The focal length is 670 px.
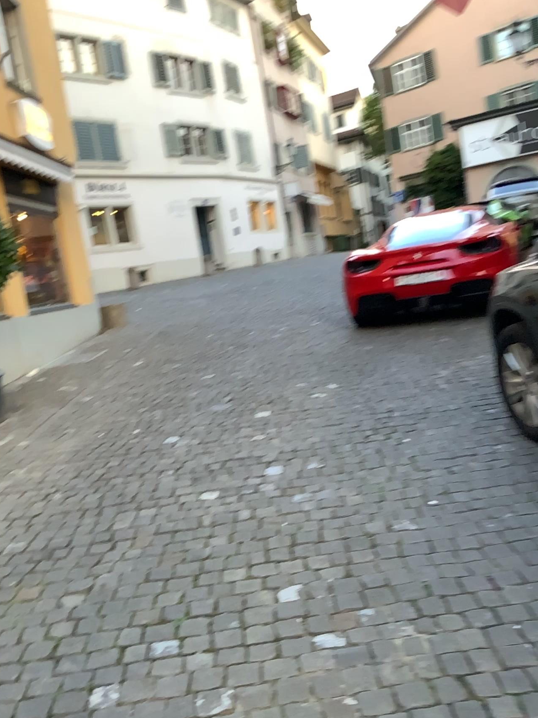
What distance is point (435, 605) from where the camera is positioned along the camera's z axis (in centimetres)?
236

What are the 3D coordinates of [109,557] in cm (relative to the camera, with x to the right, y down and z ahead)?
(-72, 90, 308)

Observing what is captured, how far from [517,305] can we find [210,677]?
2.44 meters

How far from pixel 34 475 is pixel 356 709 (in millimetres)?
3085

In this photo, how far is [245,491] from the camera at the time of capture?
143 inches

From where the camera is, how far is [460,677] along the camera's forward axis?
6.51ft

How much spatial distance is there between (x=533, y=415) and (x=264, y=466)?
1.52 metres

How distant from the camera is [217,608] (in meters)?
2.53

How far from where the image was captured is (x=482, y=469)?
3449mm

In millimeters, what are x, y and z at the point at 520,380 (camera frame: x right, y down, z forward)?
(1389, 122, 3716)

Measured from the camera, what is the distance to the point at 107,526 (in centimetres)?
344

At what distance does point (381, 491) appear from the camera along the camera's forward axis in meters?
3.36

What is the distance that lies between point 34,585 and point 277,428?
2100 millimetres

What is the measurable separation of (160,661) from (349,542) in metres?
0.97

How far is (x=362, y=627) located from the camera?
229 cm

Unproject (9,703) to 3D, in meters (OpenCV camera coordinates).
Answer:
(-0.82, 1.09, 2.17)

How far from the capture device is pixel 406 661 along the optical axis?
82.1 inches
